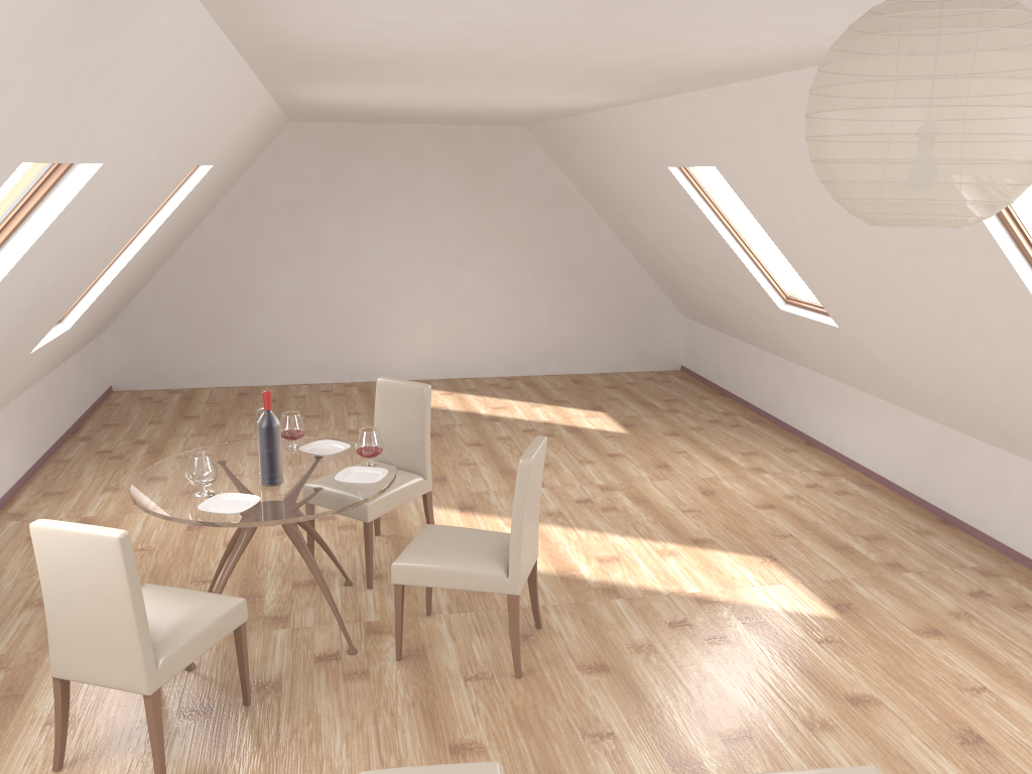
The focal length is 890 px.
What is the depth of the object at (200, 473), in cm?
392.8
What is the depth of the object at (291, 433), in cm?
459.0
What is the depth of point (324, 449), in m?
4.548
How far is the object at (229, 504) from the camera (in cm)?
379.3
